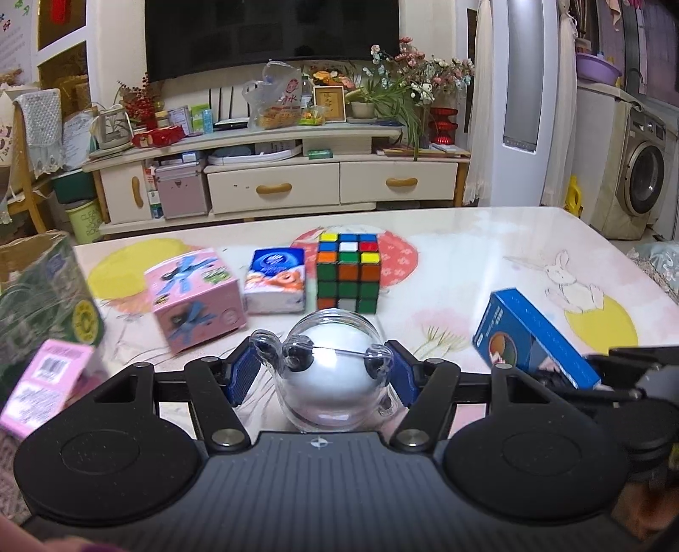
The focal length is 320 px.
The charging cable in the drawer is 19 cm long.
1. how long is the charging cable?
The charging cable is 19 cm long.
2. What's the straight distance from pixel (x=224, y=123) over to the counter at (x=466, y=237) in metres? Number only.
1.14
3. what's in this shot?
A black gripper in front of a clear round container with ears on a white table, with small boxes and a colourful puzzle cube nearby and a TV cabinet and washing machine in the background.
4. Check whether pixel (x=224, y=123) lies at a greater depth than the counter at (x=466, y=237).
Yes.
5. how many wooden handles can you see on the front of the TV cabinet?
There are three wooden handles.
6. Estimate how far from the lens pixel (x=199, y=133) is. Give it in metres. Number only.
1.10
7. camera distance: pixel (x=503, y=224) less than pixel (x=327, y=172)?
Yes.
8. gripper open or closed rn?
Open, fingers apart.
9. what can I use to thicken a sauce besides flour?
Cornstarch mixed with cold water.
